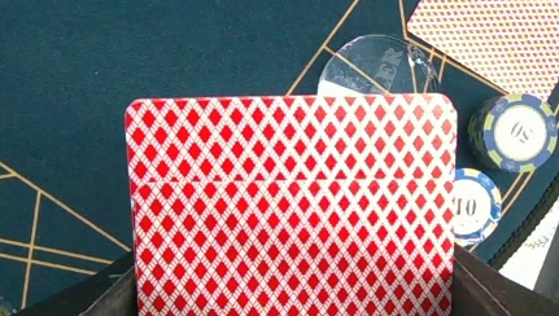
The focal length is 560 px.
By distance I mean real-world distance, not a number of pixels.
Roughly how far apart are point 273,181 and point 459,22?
0.223m

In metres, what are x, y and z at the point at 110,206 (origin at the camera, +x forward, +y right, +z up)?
(0.284, -0.084, -0.024)

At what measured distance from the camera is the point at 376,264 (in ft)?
0.359

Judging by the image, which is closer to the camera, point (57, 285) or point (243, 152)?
point (243, 152)

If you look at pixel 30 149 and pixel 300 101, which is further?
pixel 30 149

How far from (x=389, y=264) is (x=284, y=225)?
0.022 m

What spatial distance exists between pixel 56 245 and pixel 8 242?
0.023m

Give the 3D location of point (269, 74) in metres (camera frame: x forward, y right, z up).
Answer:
(0.287, -0.005, 0.043)

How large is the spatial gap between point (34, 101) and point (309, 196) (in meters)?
0.216

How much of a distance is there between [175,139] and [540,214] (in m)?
0.257

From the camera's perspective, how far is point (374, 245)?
0.109 metres

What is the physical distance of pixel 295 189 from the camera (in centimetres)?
10.7

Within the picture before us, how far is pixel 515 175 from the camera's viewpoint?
0.973ft

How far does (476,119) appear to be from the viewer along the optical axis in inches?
11.17

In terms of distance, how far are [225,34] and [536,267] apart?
0.214m

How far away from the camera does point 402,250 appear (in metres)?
0.110

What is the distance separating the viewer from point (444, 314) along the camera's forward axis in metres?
0.112

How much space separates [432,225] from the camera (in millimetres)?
110

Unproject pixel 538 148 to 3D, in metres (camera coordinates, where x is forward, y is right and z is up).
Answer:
(0.274, 0.131, 0.005)

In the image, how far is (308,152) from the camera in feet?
0.350

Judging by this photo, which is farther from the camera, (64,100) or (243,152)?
(64,100)
